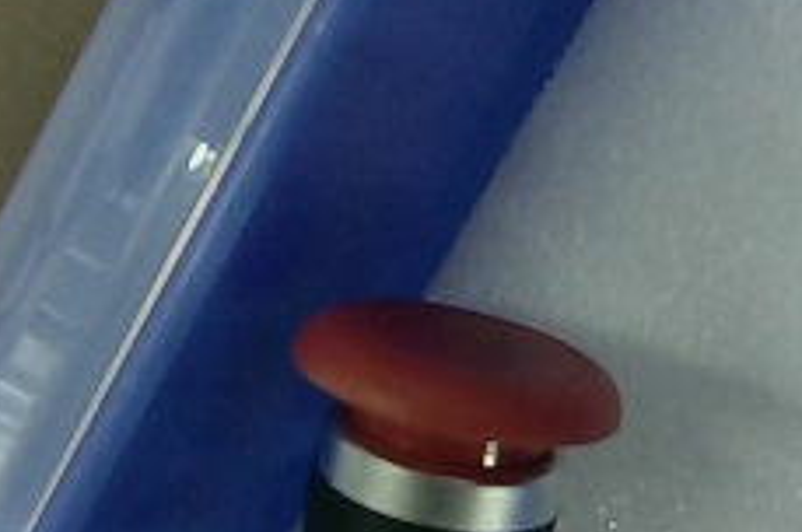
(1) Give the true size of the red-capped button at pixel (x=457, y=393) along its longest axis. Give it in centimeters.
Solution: Somewhere around 3.7cm.
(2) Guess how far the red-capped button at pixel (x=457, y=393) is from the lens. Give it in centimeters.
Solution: The depth is 17.3cm.
